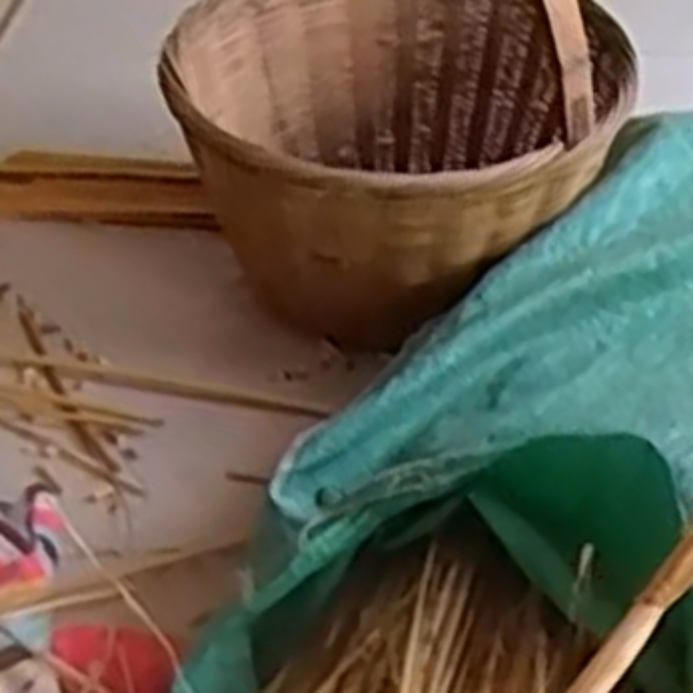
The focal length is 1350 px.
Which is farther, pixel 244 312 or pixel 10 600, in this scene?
pixel 244 312

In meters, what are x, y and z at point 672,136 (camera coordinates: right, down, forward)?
(0.298, -0.192, 1.217)

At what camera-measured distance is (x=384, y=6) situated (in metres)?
1.395

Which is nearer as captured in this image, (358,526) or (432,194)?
(358,526)

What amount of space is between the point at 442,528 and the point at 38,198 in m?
0.702

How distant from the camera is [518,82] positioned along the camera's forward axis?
4.637ft

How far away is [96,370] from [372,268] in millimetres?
275

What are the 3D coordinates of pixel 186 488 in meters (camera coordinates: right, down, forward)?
(-0.136, 0.121, 1.162)

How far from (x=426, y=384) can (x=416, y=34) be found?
1.702 ft

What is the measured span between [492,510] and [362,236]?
0.335 meters

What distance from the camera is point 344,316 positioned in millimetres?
1239

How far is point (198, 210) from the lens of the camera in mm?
1445

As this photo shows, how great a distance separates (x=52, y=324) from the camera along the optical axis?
129.2 cm

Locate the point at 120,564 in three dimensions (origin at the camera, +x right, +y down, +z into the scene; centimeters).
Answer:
(-17.7, 17.1, 107.0)

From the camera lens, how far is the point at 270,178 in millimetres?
1072

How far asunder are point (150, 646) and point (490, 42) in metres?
0.741

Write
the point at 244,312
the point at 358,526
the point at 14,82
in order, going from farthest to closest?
the point at 14,82 > the point at 244,312 > the point at 358,526

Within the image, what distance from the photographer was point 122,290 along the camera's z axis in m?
1.321

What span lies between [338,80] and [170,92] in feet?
1.038

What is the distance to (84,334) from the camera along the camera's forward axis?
4.178 ft

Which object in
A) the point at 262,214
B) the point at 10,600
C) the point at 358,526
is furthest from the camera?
the point at 262,214

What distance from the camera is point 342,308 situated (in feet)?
4.044

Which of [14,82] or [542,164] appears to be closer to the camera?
[542,164]
